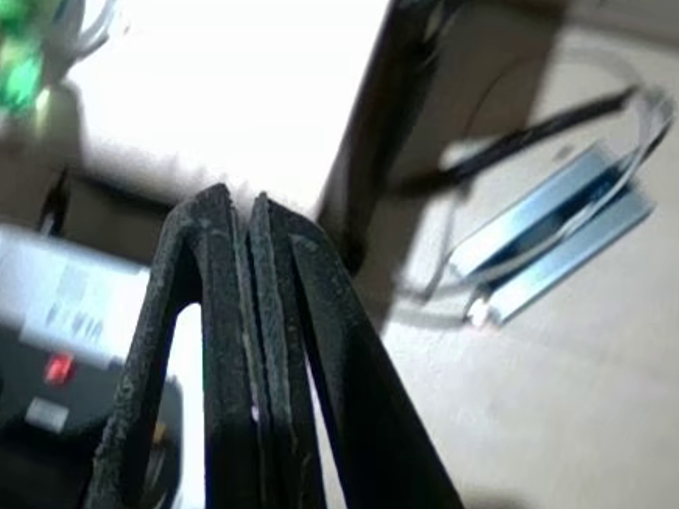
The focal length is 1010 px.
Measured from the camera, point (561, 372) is 50 in away.
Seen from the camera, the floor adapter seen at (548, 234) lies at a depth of 50 in.
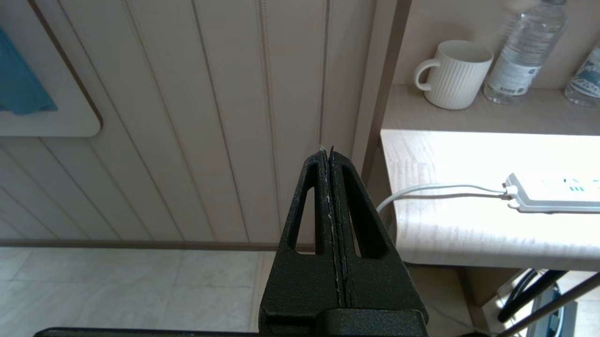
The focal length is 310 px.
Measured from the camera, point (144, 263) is 42 in away.
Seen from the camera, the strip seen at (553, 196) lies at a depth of 15 in.
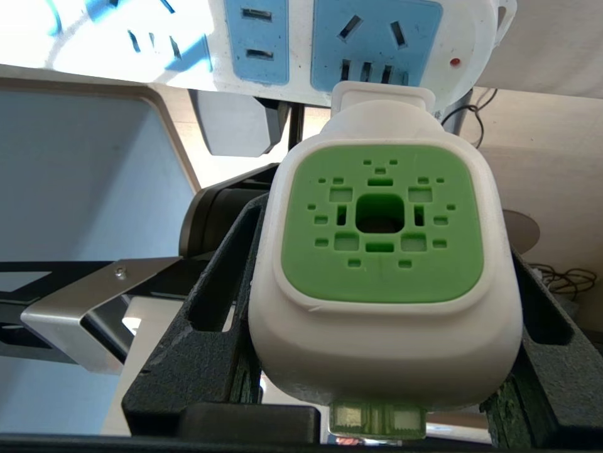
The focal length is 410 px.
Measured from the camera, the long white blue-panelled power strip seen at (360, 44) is 5 in away.
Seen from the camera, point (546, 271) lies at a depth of 72 in.
